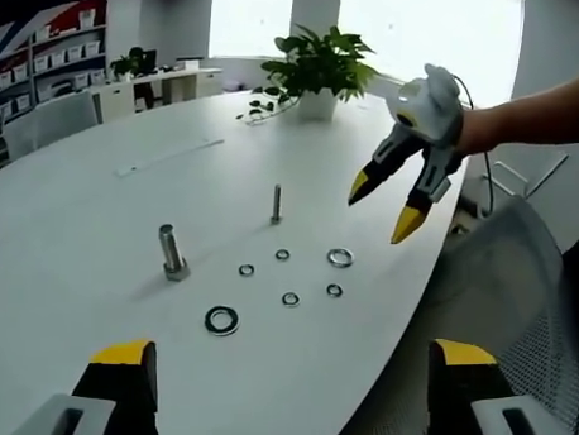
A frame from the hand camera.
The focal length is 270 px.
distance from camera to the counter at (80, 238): 32 cm
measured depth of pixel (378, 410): 18 cm
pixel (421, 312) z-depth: 29 cm
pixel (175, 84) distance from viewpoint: 255 cm
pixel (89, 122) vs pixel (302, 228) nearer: pixel (302, 228)
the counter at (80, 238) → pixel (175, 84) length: 287 cm
